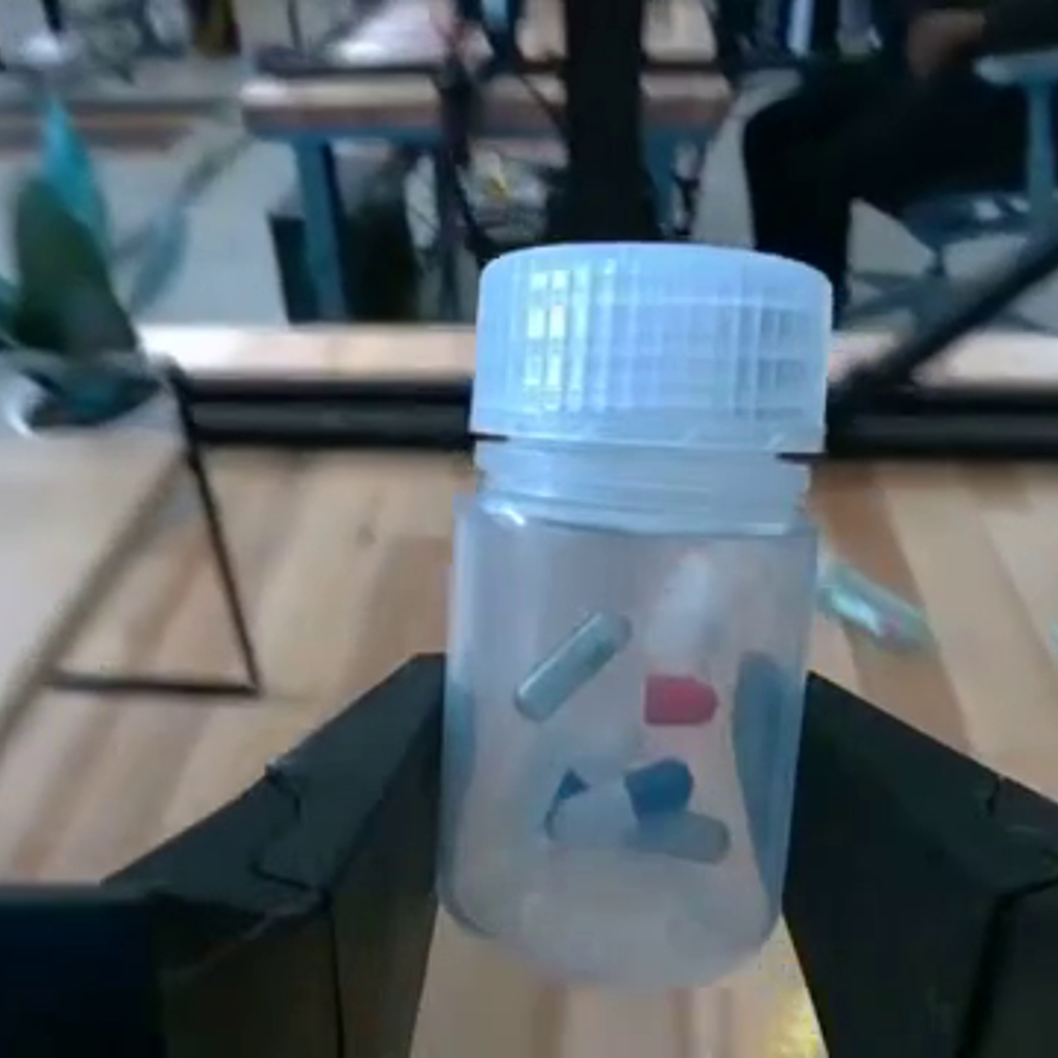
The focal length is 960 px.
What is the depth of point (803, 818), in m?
0.088
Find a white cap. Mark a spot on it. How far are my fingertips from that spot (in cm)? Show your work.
Where the fingertips would meet: pixel (617, 703), depth ≈ 11.0 cm
White cap: pixel (650, 342), depth ≈ 8.1 cm
Forward = object depth - fingertip depth = 8.1 - 11.0 = -2.9 cm
Right of the fingertips ≈ 0.0 cm
Down from the fingertips ≈ -3.6 cm
Distance = sqrt(forward^2 + right^2 + down^2) = sqrt((-2.9)^2 + 0.0^2 + (-3.6)^2) = 4.6 cm
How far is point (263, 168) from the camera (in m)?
3.943
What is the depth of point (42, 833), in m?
0.407
